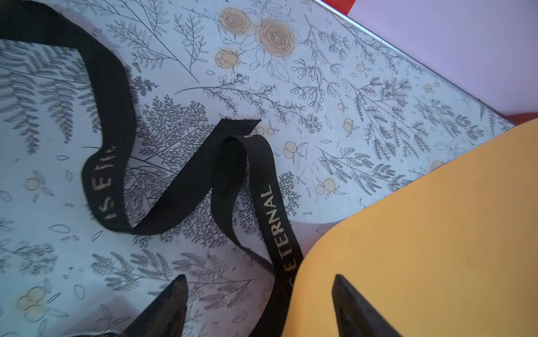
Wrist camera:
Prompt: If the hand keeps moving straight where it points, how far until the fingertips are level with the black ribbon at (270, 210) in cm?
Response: 6.3

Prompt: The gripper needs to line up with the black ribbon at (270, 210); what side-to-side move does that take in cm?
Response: right by 0.9

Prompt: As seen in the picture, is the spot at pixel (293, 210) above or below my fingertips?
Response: above

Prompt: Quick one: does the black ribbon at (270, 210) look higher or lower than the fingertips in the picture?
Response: higher

